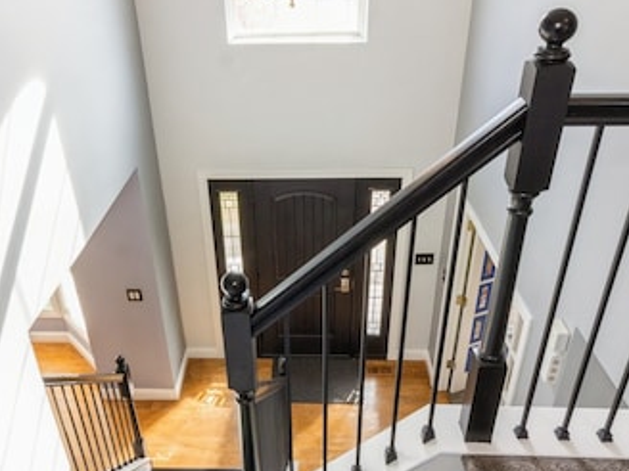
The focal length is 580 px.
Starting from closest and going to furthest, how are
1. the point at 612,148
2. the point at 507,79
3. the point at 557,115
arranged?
the point at 557,115 → the point at 612,148 → the point at 507,79

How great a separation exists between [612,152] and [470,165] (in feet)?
5.23

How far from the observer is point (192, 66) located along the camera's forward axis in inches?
174

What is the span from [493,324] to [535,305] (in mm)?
2022

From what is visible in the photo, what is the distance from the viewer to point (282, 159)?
484 cm

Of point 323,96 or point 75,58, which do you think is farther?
point 323,96

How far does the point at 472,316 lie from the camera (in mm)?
4751

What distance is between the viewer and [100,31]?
3557 mm

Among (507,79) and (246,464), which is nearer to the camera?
(246,464)

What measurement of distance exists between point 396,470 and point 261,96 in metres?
3.50

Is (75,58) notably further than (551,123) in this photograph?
Yes

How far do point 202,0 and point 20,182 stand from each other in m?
2.22

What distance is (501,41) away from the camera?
146 inches

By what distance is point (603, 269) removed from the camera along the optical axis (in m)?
2.55

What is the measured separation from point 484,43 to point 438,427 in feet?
10.2

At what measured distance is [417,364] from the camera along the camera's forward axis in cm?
581

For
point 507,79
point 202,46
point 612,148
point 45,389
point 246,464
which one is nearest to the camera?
point 246,464

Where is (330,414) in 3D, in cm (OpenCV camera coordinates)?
(14, 155, 503)

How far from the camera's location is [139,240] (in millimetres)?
4565

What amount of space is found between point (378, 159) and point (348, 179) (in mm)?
307

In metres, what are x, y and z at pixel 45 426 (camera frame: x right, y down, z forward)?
(-1.37, 0.97, 2.89)

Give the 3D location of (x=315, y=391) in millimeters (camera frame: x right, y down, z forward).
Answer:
(5, 1456, 5417)

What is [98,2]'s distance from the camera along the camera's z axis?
3.52 m
